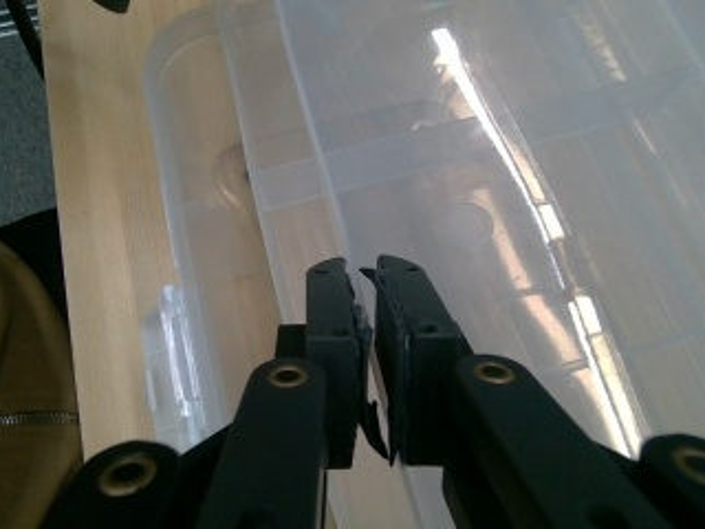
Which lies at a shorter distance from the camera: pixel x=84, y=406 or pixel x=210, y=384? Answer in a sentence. The closer one is pixel x=210, y=384.
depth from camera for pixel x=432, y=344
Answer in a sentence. Its depth is about 0.078 metres.
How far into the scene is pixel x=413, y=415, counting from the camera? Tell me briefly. Maybe 0.080 metres.
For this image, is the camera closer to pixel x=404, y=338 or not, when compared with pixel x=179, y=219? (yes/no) yes
